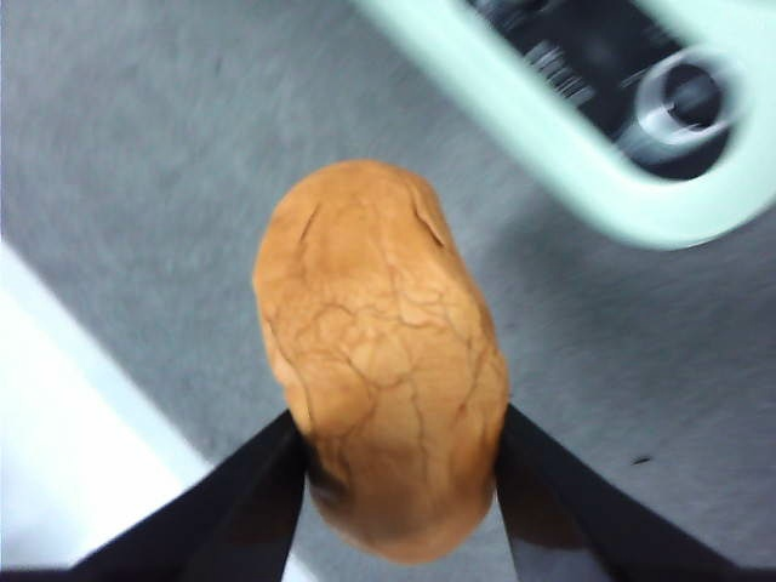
What's the minimum gripper opening that fits around the orange-brown potato at pixel (382, 365), in centimeters? A rough figure will do. Return JSON. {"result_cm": 4}
Let me know the length of the orange-brown potato at pixel (382, 365). In centimeters, please. A rough figure will do. Return JSON. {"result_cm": 9}
